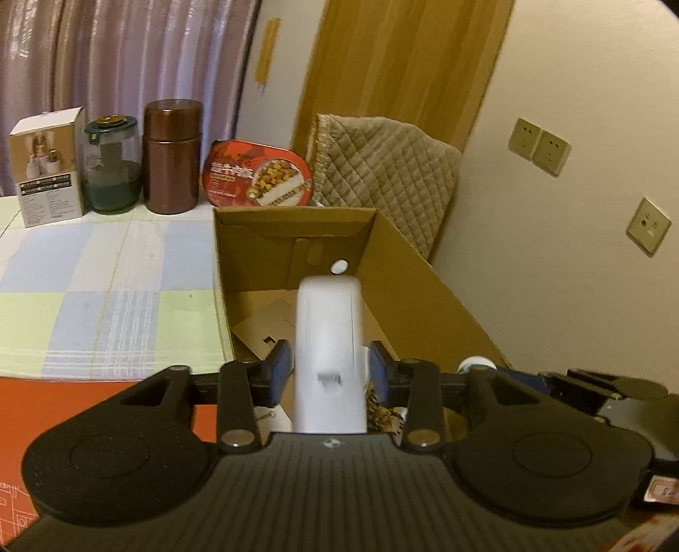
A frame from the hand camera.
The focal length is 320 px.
Farther one, the point at (195, 333) or the point at (440, 122)?
Answer: The point at (440, 122)
quick q: the point at (583, 266) farther from cam than the open cardboard box @ (403, 272)?
Answer: Yep
Looking at this photo, what's the depth of the point at (552, 84)? No need to be exact. Write numbers in words.
Answer: Fifty-three centimetres
Please compute the straight-line distance between the open cardboard box @ (403, 272) and the point at (552, 84). No need to be exact. Write numbers in words.
Answer: Sixty-five centimetres
Of the point at (402, 307) and the point at (96, 209), which has the smaller depth?
Answer: The point at (402, 307)
Determine whether the point at (222, 413) is positioned at a distance of less than 4 centimetres from the camera.
Answer: Nope
